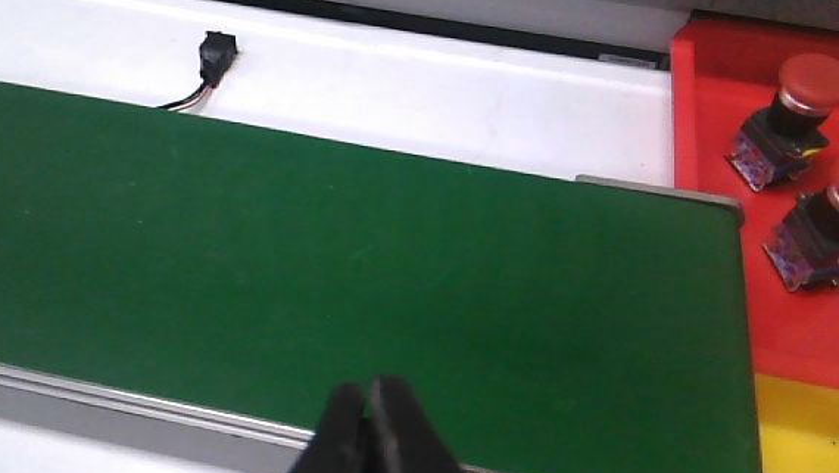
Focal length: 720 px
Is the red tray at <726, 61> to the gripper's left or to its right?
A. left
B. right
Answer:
B
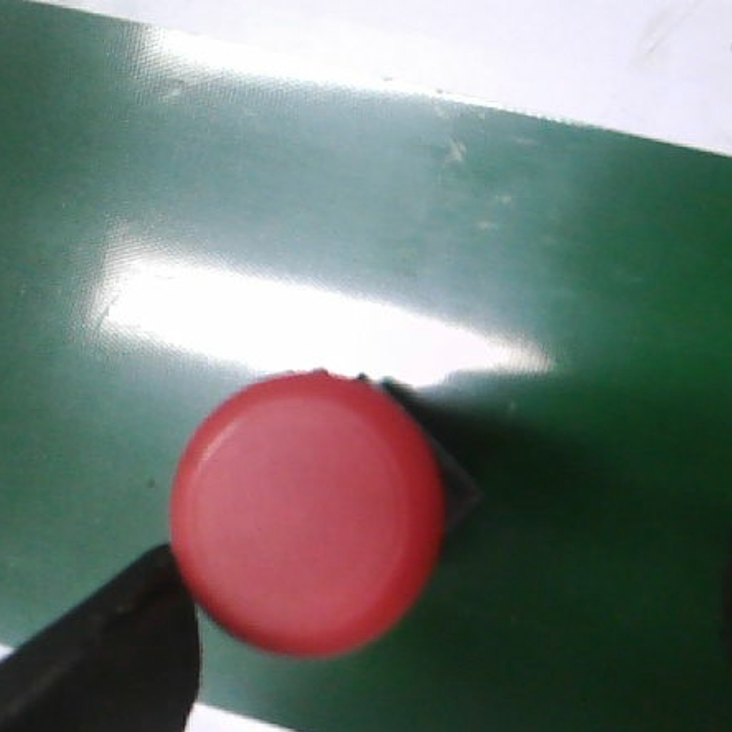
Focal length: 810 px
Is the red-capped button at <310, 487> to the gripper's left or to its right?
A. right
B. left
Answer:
B
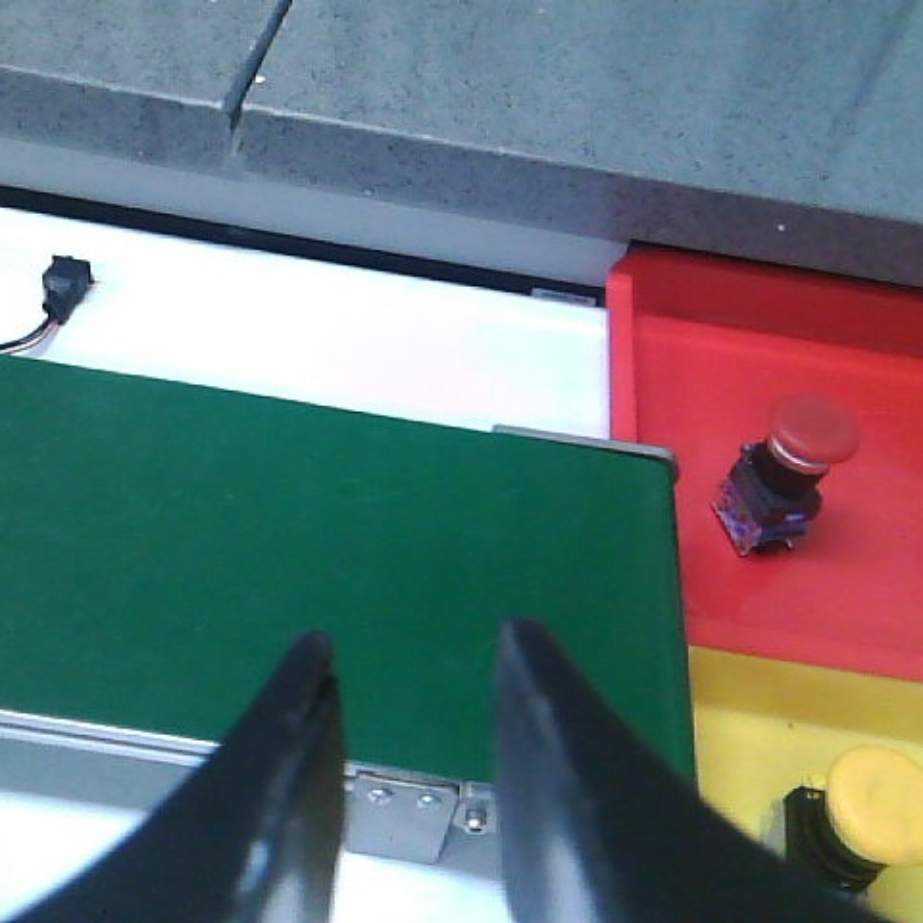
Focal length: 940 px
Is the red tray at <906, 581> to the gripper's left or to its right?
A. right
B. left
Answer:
A
